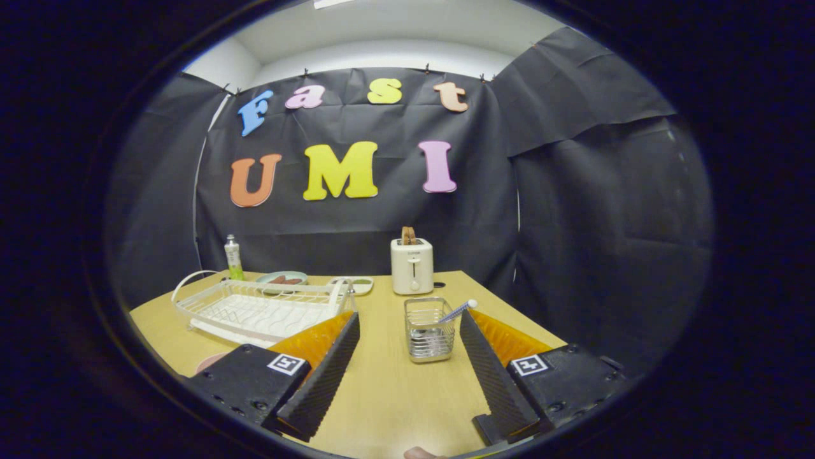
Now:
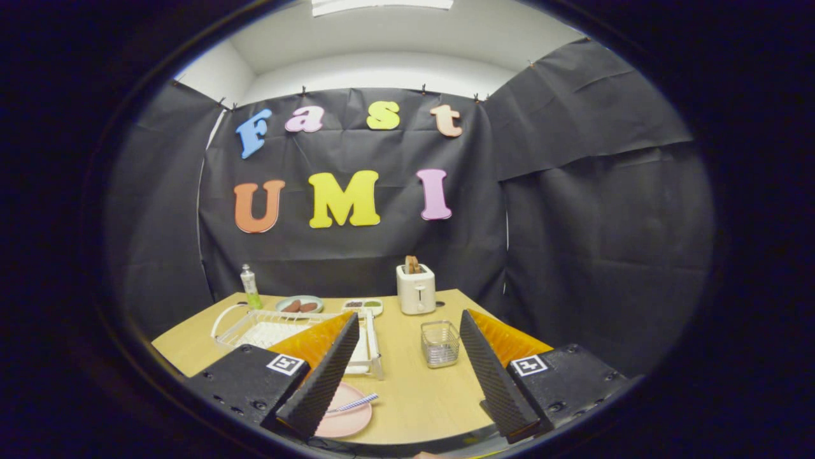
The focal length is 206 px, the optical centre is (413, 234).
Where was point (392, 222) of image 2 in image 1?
[391, 195]
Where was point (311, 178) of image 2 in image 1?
[307, 150]
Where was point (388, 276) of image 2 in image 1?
[384, 252]
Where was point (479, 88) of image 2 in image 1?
[484, 70]
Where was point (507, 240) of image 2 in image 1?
[518, 220]
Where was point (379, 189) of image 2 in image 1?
[378, 159]
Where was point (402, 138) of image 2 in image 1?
[404, 112]
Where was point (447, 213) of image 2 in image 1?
[451, 186]
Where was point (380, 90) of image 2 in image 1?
[382, 69]
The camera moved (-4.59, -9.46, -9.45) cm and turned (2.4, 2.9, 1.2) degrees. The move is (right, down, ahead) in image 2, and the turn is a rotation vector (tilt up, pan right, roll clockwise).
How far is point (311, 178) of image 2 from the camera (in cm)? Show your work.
Match in image 1: (307, 150)
Lens distortion: too large to triangulate
Depth ≈ 90.3 cm
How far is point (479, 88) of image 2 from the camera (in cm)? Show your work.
Match in image 1: (484, 70)
Lens distortion: too large to triangulate
Depth ≈ 113.9 cm
